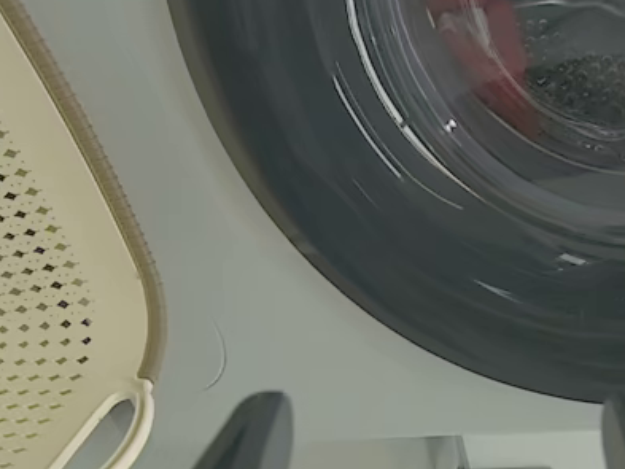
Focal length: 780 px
[request] What depth does the camera see point column 392, row 399 at? Reply in plain English.
[reply] The depth of point column 392, row 399 is 0.547 metres.
[request] Range to point column 376, row 204? Reply in plain English.
[reply] The distance from the camera to point column 376, row 204 is 0.448 metres.
[request] Quick check: how far is point column 376, row 204 from point column 392, row 399? Reply in plain English.
[reply] The segment joining point column 376, row 204 and point column 392, row 399 has a length of 0.168 metres.
[request] Estimate the distance from the camera to point column 78, row 288. Reply in plain English.
[reply] The distance from the camera to point column 78, row 288 is 0.496 metres.
[request] If you measured straight from point column 150, row 64 to point column 42, row 89 with a ruler, what would you get? Reply in plain English.
[reply] The straight-line distance between point column 150, row 64 and point column 42, row 89 is 0.059 metres.
[request] If I'm looking through this camera, how far away is point column 150, row 64? Reply in plain English.
[reply] As far as I can tell, point column 150, row 64 is 0.475 metres from the camera.
[request] What is the distance between point column 78, row 288 and point column 285, row 64, measured point to point? Reply in plain English.
[reply] The distance of point column 78, row 288 from point column 285, row 64 is about 0.188 metres.
[request] Quick one: depth of point column 42, row 89? Reply in plain English.
[reply] Point column 42, row 89 is at a depth of 0.454 metres.
